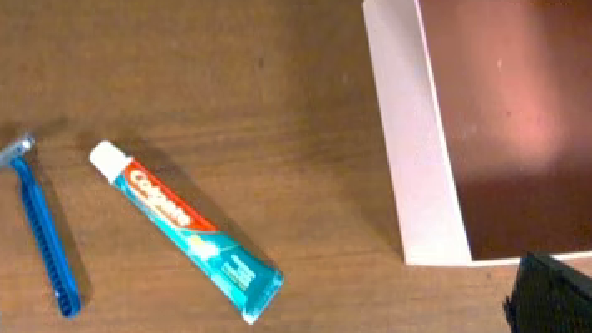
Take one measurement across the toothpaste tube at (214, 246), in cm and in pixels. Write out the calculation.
Real span ≈ 13.5 cm
Endpoints: (118, 148), (269, 303)
Apparent span = √((269 − 118)² + (303 − 148)²) = 216 px
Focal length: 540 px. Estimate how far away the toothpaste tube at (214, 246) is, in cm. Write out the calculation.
Distance = focal length × real span ÷ apparent span = 540 × 13.5 ÷ 216 = 33.8 cm
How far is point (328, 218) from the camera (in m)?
0.36
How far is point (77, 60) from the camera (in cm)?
37.9
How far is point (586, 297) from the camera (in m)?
0.07
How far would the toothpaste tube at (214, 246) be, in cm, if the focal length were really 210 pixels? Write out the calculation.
Distance = focal length × real span ÷ apparent span = 210 × 13.5 ÷ 216 = 13.1 cm
